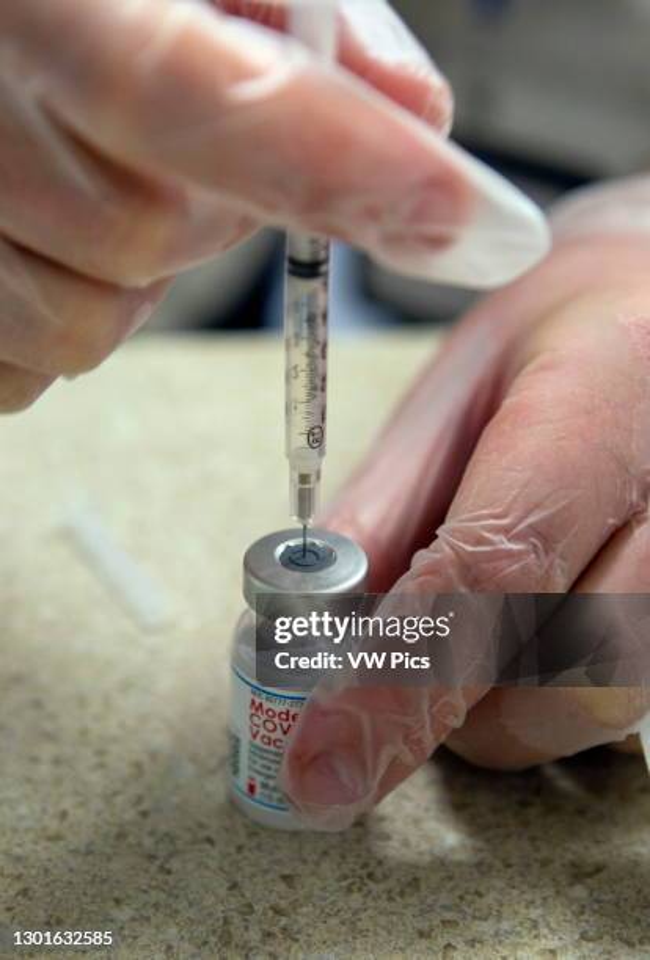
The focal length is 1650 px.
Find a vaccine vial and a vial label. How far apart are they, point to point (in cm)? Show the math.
Vaccine vial: pixel (264, 700), depth ≈ 26.8 cm
Vial label: pixel (259, 739), depth ≈ 27.2 cm
Difference in the image plane ≈ 0.7 cm
Depth difference = 27.2 - 26.8 = 0.4 cm
Distance = sqrt(difference in the image plane^2 + depth difference^2) = sqrt(0.7^2 + 0.4^2) = 0.8 cm
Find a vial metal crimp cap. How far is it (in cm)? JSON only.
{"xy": [303, 565], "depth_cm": 27.2}
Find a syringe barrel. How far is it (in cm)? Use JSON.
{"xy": [306, 353], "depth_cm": 27.2}
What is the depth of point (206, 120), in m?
0.23
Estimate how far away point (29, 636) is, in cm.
32.5
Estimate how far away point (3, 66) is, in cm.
23.9
